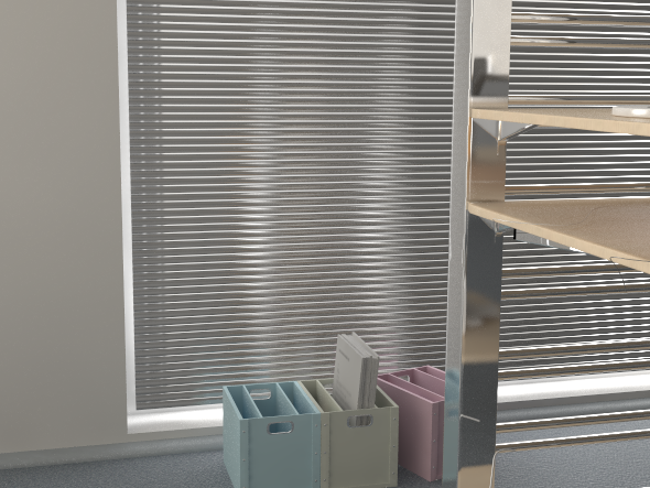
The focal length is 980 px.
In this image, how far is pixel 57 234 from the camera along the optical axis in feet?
7.65

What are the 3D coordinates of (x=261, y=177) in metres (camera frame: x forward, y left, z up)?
(2.51, 0.16, 0.17)

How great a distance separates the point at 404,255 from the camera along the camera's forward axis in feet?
8.68

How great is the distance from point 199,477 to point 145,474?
0.43 ft

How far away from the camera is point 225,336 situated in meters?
2.55

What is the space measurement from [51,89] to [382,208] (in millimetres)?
896

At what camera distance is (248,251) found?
2.53m

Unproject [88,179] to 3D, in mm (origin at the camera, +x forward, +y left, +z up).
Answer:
(2330, 563, 155)

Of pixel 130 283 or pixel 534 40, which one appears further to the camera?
pixel 130 283

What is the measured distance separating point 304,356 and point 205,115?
0.69 meters

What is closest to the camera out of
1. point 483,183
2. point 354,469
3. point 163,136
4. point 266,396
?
point 483,183

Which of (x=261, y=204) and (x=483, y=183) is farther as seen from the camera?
(x=261, y=204)

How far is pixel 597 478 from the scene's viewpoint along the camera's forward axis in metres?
2.33

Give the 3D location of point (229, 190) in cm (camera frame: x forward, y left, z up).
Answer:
(249, 24, 14)

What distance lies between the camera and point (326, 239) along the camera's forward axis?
2576 mm

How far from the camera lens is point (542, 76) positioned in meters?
2.66

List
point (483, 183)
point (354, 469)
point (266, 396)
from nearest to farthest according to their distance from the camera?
point (483, 183) < point (354, 469) < point (266, 396)

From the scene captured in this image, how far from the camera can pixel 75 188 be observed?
2.33m

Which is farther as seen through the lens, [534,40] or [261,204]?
[261,204]

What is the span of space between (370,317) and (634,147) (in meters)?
0.90

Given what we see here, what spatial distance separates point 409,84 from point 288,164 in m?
0.39

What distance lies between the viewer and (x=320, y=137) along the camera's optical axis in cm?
253

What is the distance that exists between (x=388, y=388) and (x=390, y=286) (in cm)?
33
